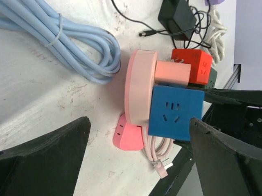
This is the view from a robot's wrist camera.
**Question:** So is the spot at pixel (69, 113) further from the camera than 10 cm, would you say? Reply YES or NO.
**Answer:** YES

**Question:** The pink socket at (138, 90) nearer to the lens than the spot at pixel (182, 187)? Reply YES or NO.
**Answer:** YES

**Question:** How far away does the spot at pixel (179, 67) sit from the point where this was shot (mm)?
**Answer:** 213 mm from the camera.

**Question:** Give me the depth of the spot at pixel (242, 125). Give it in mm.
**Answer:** Around 234 mm.

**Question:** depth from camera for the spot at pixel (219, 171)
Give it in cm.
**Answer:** Maybe 8.3 cm.

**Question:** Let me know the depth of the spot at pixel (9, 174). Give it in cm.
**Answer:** Roughly 6.6 cm from the viewpoint.

